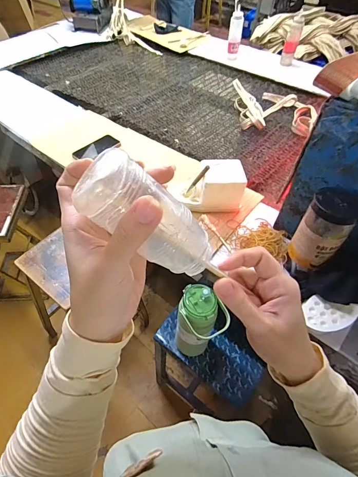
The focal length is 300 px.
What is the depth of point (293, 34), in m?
1.355
